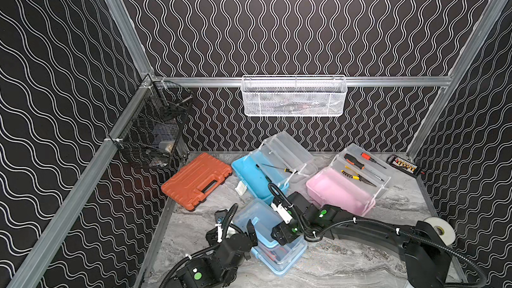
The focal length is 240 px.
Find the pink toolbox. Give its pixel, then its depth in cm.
(353, 181), 102.2 cm
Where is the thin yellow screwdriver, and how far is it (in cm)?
(286, 170), 104.6 cm
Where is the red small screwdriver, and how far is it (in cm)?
(367, 156), 104.6 cm
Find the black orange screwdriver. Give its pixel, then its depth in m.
(352, 160), 1.027 m
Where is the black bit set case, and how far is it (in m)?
(407, 166), 1.148 m
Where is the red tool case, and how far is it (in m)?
(188, 187), 1.027 m
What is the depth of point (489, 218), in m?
0.764
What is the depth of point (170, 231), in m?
0.957
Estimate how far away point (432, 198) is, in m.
1.091
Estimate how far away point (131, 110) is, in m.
0.804
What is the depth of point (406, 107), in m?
1.066
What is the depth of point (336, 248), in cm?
91.1
